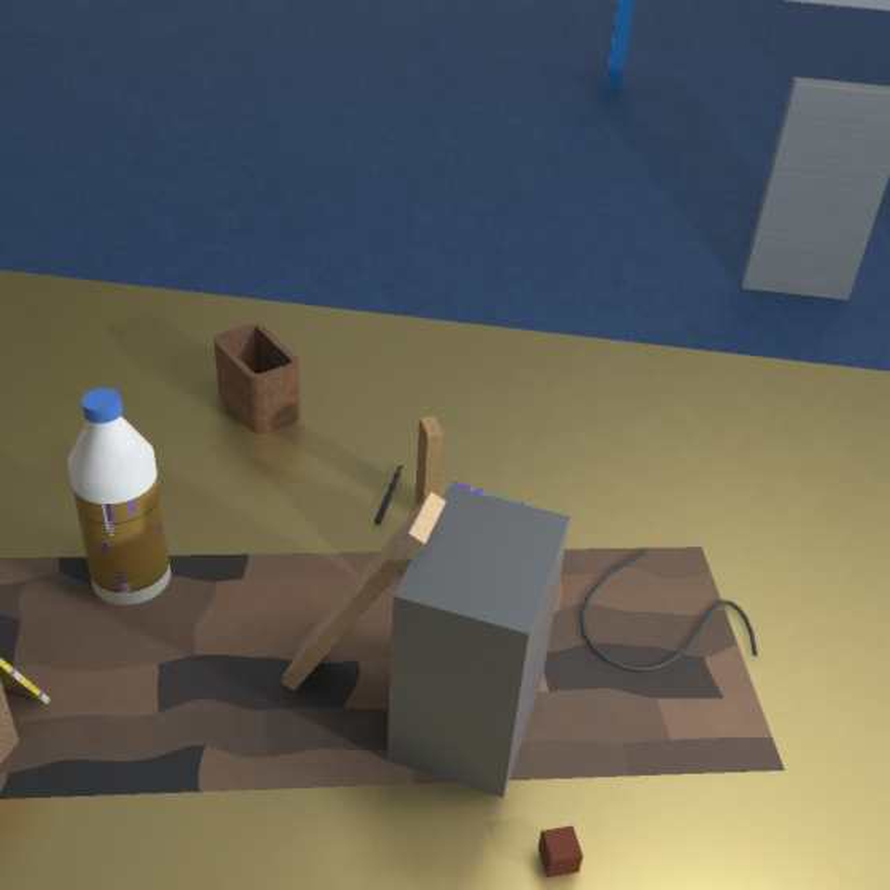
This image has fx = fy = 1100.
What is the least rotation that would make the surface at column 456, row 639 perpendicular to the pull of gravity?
90 deg
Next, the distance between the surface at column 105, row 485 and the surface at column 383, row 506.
29 centimetres
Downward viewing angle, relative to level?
39 deg
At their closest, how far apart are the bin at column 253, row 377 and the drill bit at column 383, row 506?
13 centimetres
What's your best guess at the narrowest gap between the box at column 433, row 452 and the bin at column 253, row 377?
18 centimetres
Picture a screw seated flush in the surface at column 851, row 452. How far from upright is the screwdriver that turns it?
0 deg
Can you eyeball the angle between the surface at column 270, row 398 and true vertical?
0 deg
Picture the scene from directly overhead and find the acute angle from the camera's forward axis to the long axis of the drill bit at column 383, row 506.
11 deg
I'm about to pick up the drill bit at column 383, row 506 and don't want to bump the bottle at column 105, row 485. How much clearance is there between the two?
20 centimetres
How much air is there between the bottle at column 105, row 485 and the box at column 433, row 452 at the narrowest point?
24 centimetres
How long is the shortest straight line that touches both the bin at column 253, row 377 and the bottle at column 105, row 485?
20 centimetres
